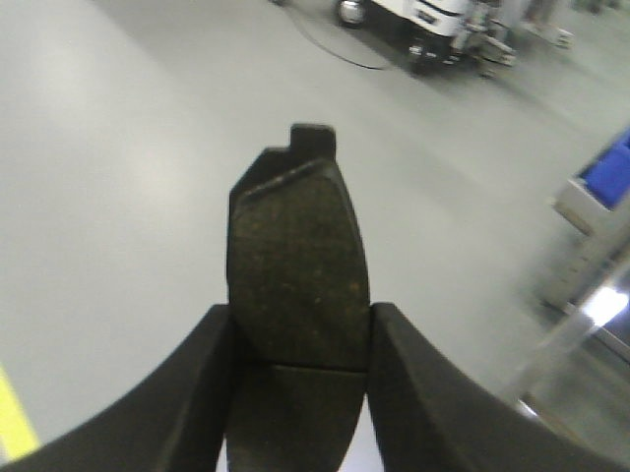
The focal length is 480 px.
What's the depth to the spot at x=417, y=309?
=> Its depth is about 139.7 cm.
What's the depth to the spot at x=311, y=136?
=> Approximately 11.3 cm.
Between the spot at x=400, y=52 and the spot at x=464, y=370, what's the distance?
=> approx 184.2 cm
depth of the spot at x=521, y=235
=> Roughly 171.8 cm.
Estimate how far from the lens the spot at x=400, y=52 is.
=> It's roughly 260.1 cm from the lens.
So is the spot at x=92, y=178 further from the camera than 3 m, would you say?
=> no
